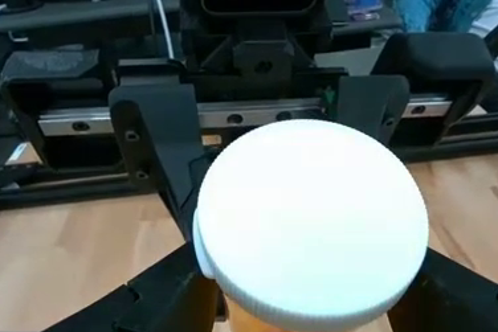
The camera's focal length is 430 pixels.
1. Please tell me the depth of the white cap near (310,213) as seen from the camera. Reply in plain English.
The range from the camera to the white cap near (310,213) is 8.1cm.
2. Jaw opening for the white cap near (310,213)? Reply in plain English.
A grasp on the white cap near (310,213) requires a jaw opening of about 4.3cm.
